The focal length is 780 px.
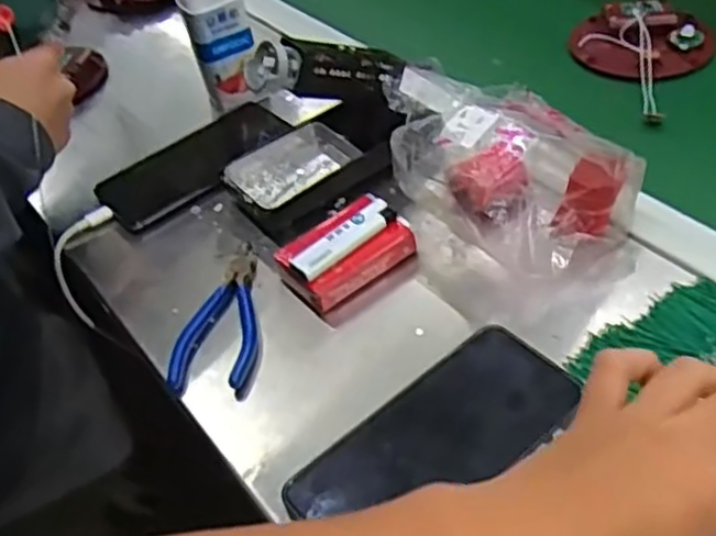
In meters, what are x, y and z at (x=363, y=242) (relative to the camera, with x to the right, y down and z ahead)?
(0.004, -0.017, 0.522)

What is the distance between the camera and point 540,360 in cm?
44.9

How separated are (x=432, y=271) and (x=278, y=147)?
177mm

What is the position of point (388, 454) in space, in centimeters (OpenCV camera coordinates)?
(1.7, 10.3, 43.0)

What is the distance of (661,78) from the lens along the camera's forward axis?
649 millimetres

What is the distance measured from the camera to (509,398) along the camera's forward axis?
16.95 inches

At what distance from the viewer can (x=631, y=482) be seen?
304 mm

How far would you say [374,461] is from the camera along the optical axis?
1.402ft

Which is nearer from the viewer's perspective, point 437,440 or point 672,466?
point 672,466

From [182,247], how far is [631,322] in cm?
33.4

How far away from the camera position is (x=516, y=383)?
43.6 centimetres

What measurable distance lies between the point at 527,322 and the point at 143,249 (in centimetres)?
30.1

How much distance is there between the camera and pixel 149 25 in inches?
34.91

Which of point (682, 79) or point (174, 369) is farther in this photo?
point (682, 79)

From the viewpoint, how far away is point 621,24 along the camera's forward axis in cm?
68.1

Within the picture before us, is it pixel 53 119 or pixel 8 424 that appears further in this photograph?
pixel 8 424

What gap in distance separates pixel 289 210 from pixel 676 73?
0.349m

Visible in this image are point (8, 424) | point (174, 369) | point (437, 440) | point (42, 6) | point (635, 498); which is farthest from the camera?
point (8, 424)

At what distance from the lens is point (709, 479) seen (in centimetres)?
30.7

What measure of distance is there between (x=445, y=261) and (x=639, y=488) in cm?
25.3

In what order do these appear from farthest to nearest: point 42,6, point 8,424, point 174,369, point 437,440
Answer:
point 8,424 > point 42,6 > point 174,369 > point 437,440

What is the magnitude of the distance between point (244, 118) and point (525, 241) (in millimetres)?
336

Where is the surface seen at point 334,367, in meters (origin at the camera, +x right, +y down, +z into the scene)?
(-0.014, 0.063, 0.494)
